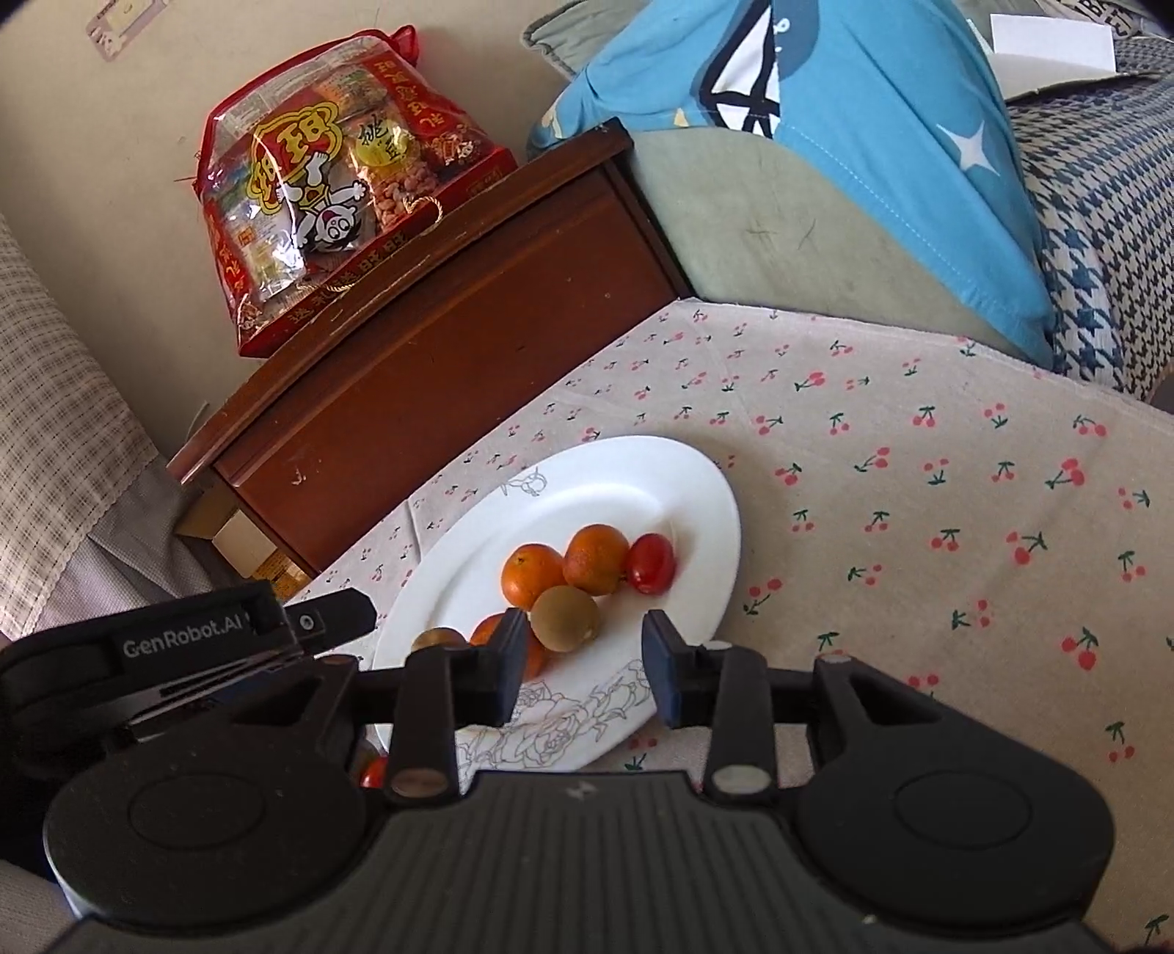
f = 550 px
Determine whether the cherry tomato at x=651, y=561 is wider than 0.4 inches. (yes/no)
yes
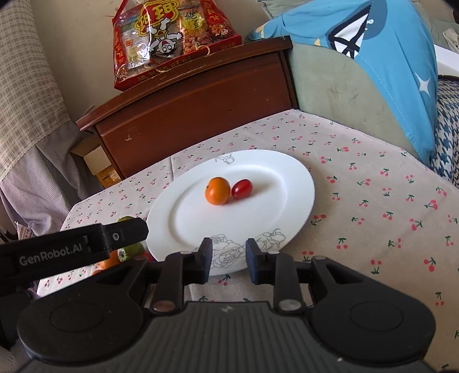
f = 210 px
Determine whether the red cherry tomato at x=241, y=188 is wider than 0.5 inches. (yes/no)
yes
